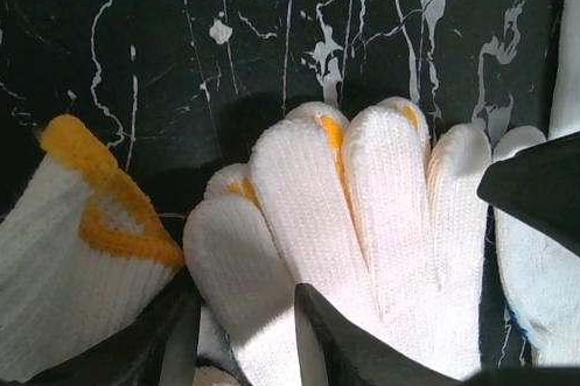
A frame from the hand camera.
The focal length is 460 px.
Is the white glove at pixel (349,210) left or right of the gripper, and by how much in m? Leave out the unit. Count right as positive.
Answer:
0.035
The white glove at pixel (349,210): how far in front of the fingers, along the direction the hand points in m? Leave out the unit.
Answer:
0.025
